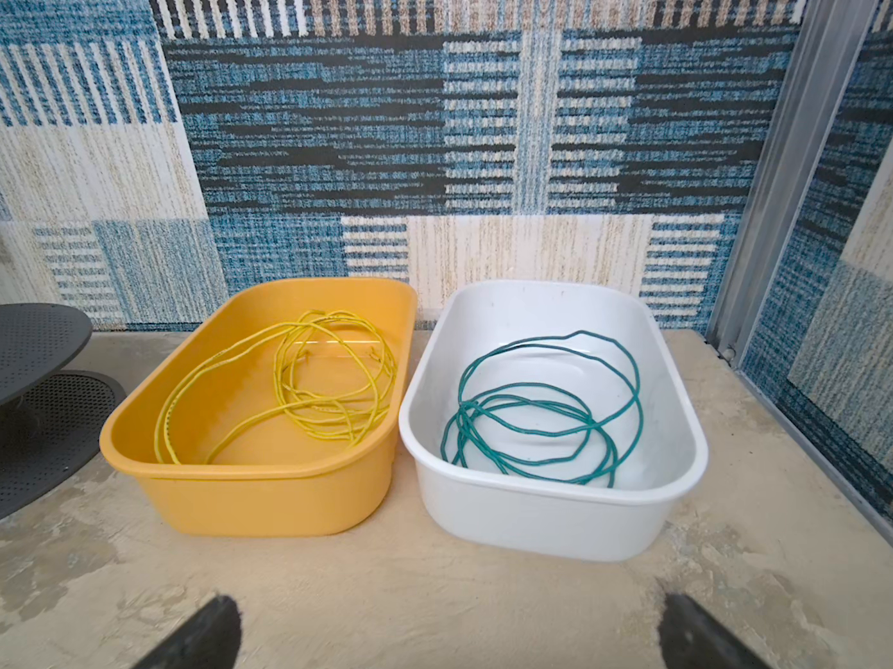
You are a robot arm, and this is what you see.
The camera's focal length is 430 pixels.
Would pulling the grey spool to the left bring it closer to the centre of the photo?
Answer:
no
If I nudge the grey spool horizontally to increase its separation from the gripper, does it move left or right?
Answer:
left
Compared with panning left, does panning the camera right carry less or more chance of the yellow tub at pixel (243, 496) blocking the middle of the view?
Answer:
less
